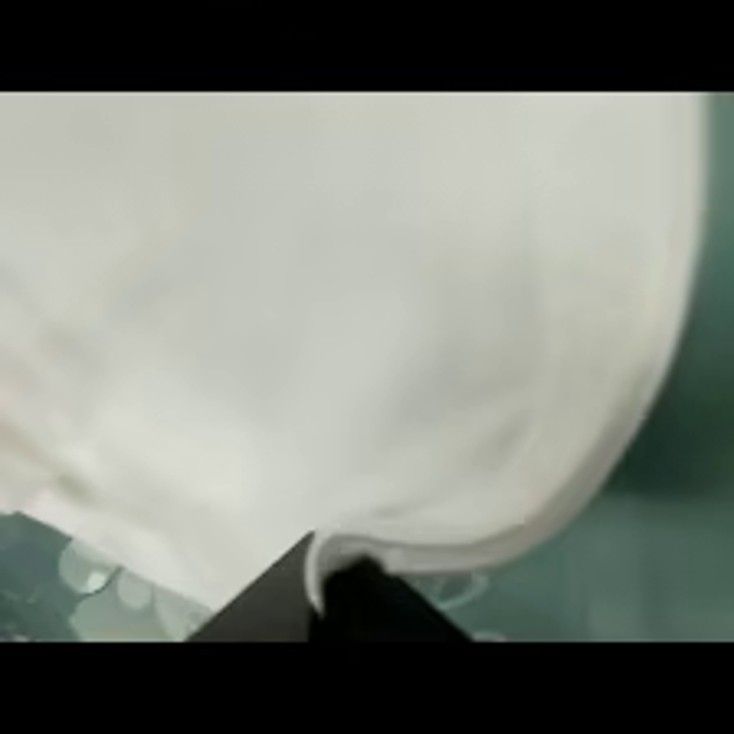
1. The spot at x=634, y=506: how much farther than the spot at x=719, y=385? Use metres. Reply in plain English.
Along the viewing axis, the spot at x=634, y=506 lies beyond the spot at x=719, y=385 by 0.024 m.
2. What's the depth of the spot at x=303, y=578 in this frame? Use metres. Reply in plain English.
The distance between the lens and the spot at x=303, y=578 is 0.162 m.
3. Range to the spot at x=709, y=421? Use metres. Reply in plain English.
The spot at x=709, y=421 sits 0.131 m from the camera.
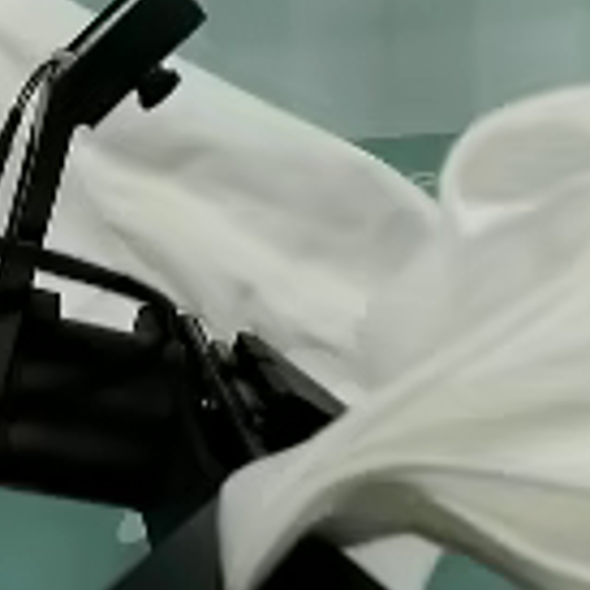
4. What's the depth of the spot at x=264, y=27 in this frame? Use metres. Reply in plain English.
The distance between the lens and the spot at x=264, y=27 is 0.431 m.
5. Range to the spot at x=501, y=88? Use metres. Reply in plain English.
The spot at x=501, y=88 sits 0.390 m from the camera.
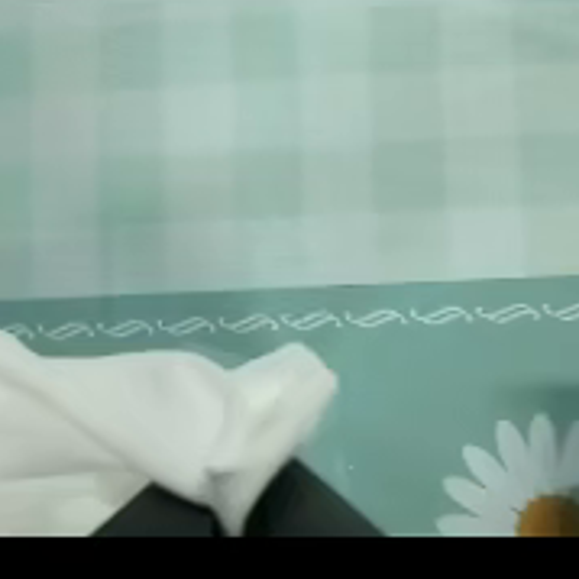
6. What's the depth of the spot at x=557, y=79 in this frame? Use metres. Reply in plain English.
The distance between the lens and the spot at x=557, y=79 is 0.439 m.
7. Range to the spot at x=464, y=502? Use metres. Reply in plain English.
The spot at x=464, y=502 sits 0.407 m from the camera.
